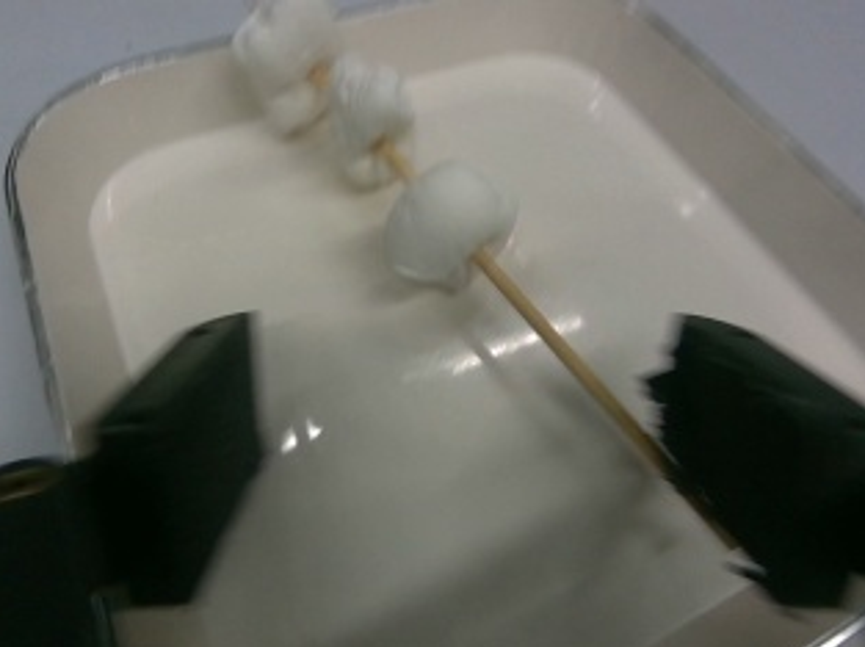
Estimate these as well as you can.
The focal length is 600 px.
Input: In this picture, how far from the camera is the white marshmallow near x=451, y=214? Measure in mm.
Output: The range from the camera to the white marshmallow near x=451, y=214 is 104 millimetres.
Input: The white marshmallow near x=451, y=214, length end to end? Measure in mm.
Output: The maximum extent of the white marshmallow near x=451, y=214 is roughly 23 millimetres.
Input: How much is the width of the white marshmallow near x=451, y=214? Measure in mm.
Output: From the image, the width of the white marshmallow near x=451, y=214 is estimated at 16 millimetres.
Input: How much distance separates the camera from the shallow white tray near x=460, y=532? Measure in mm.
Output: The distance from the camera to the shallow white tray near x=460, y=532 comes out to 101 millimetres.
